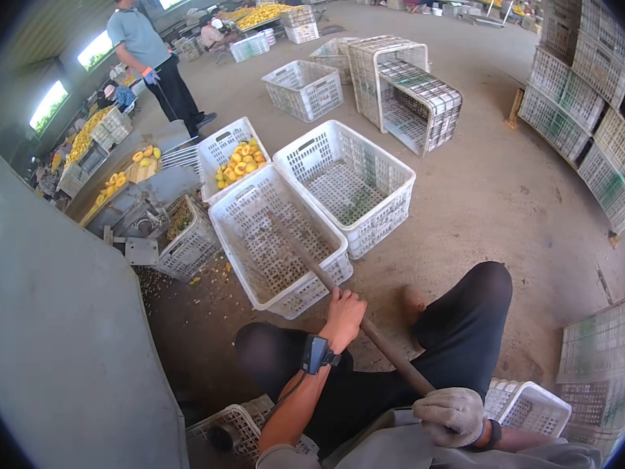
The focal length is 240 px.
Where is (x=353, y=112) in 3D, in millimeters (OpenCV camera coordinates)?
(268, -813, 1434)

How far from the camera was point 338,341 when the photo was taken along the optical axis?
40.7 centimetres

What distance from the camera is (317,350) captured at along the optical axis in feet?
1.207

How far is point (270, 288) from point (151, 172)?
30.33 inches

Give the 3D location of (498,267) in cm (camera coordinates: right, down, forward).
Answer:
(36.3, 6.4, 36.4)

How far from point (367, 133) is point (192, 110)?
4.780ft

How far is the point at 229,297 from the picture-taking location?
103.4cm

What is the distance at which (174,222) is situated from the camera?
1.318m

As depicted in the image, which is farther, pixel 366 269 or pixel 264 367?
pixel 366 269

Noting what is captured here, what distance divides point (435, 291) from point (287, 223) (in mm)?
727

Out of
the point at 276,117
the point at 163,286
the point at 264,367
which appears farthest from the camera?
the point at 276,117

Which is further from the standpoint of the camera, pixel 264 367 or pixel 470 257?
pixel 470 257

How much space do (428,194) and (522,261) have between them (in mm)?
569

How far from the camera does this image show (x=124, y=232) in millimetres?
752

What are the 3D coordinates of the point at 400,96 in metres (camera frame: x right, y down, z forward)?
(0.576, -0.916, 1.322)

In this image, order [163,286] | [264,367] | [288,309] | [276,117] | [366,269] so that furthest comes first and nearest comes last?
1. [276,117]
2. [163,286]
3. [366,269]
4. [288,309]
5. [264,367]

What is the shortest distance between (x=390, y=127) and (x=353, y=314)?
1193 mm

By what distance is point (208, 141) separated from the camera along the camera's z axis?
1269 millimetres

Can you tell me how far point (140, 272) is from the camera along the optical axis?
1.240 meters

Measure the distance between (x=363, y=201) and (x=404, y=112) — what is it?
2.395ft

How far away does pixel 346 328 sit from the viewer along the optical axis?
1.394 ft

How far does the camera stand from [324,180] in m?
1.201
